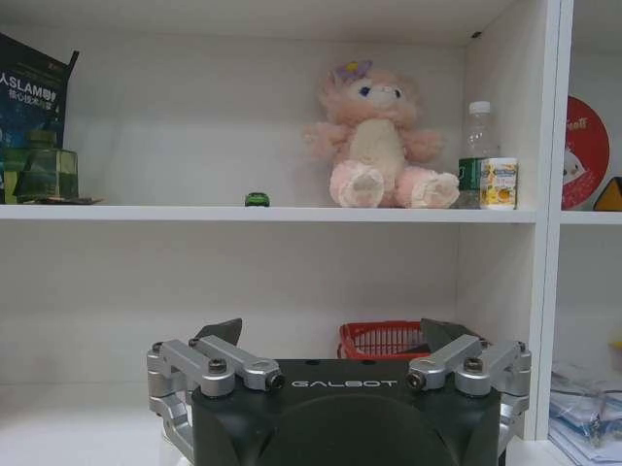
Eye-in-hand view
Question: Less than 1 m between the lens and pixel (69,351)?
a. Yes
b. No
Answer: a

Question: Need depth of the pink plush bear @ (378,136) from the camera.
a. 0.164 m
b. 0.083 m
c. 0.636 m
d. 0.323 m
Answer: c

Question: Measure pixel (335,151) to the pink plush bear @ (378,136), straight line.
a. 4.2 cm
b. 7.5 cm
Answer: b

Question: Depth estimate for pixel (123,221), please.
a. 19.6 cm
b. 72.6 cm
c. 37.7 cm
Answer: b

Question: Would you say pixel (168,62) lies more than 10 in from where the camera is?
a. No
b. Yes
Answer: b

